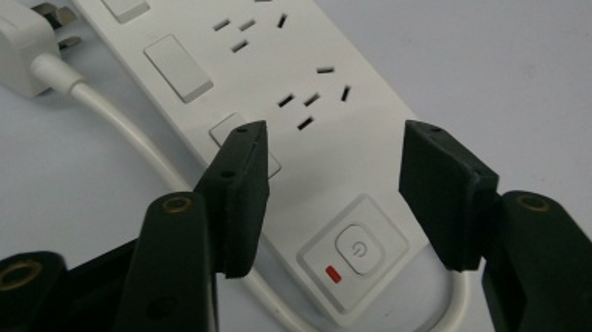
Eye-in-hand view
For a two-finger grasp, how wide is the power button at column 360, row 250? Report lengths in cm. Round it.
2 centimetres

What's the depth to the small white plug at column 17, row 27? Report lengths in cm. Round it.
12 centimetres

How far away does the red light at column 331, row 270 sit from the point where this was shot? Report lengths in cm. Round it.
13 centimetres

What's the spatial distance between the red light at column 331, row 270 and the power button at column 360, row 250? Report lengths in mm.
14 millimetres

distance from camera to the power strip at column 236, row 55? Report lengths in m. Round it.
0.14 metres

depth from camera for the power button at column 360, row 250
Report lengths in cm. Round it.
13 centimetres

